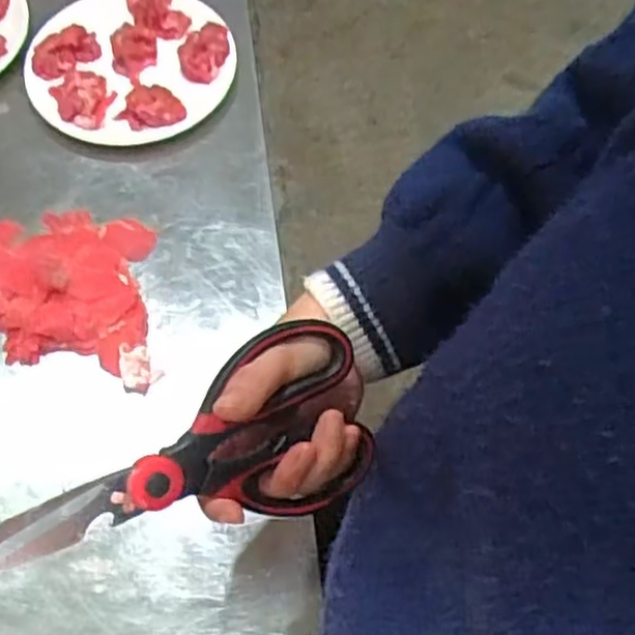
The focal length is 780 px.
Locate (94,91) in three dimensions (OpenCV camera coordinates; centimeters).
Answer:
(-18.9, -19.1, 66.0)

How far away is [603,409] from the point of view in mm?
190

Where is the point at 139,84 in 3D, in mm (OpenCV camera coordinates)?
(-156, -203, 682)

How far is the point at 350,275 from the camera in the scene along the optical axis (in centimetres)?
40.0

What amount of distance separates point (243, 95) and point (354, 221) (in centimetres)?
95.7

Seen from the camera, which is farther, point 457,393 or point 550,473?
point 457,393

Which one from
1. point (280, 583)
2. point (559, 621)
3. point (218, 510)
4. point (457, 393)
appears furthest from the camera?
point (280, 583)

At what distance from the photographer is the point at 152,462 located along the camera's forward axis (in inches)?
13.19

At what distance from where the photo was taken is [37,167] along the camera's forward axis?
64.1cm

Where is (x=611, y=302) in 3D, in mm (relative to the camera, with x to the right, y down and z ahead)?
(73, -3, 199)

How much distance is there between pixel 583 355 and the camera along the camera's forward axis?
19.8 cm

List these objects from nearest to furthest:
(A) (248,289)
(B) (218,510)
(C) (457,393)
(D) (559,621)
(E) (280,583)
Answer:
(D) (559,621), (C) (457,393), (B) (218,510), (E) (280,583), (A) (248,289)

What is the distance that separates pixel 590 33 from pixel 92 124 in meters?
1.916

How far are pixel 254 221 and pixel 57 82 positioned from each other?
224 millimetres

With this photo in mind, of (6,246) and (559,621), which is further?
(6,246)

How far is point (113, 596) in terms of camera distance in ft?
1.544

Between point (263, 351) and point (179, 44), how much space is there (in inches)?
16.94

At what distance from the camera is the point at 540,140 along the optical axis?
37.1 cm

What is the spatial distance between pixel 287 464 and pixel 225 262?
0.879 feet

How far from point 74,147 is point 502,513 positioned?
542mm

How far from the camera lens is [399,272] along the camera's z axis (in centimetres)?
39.4

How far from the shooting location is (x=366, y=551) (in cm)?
32.4
